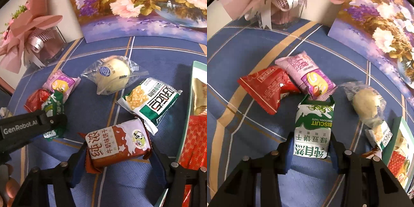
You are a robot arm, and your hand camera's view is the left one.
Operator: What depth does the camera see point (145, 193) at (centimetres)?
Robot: 8.8 cm.
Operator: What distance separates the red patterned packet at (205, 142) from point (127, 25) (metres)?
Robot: 0.312 m.
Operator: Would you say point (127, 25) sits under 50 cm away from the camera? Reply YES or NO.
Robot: YES.
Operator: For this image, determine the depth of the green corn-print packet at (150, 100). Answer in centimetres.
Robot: 11.9 cm.
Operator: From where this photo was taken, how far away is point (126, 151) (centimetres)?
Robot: 8.8 cm.
